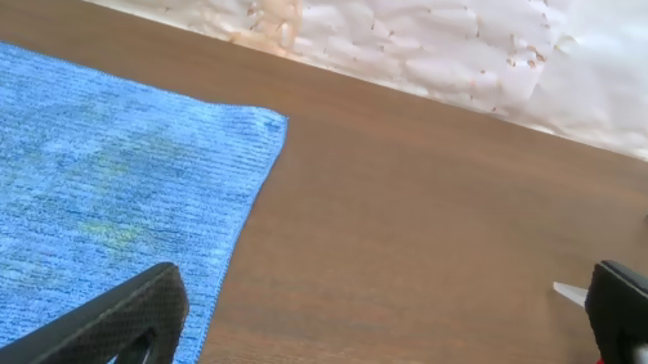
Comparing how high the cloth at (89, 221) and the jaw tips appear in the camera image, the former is higher.
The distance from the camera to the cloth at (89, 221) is 0.282 m.
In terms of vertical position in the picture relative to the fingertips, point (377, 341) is further down.
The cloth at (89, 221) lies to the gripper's left.
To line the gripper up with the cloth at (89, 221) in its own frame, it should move 0.205 m left and 0.105 m down.
